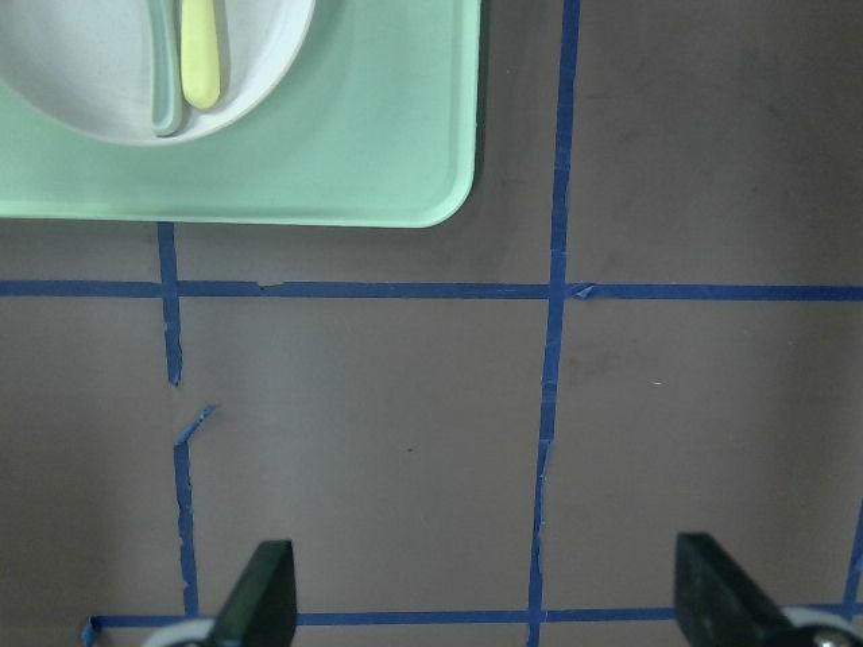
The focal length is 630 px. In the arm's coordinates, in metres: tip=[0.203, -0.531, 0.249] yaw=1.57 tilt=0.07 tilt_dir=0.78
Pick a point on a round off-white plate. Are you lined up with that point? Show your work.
Round off-white plate: pixel (73, 54)
Going straight down, the gripper lands at: (435, 354)
Offset right in the picture ≈ -0.204 m
Offset up in the picture ≈ 0.185 m
Picture right, in the arm's axes = (cos(yaw), sin(yaw)) = (cos(1.57), sin(1.57)) = (0.001, 1.000)
Picture up, in the arm's axes = (-sin(yaw), cos(yaw)) = (-1.000, 0.001)
Move = offset right × picture right + offset up × picture up = -0.204 × (0.001, 1.000) + 0.185 × (-1.000, 0.001) = (-0.185, -0.204) m
New position = tip + move = (0.203, -0.531) + (-0.185, -0.204) = (0.018, -0.735) m
Distance to move = √((-0.185)² + (-0.204)²) = 0.275 m
Lined up (within 0.02 m)? 0.275 ≥ 0.02, so no
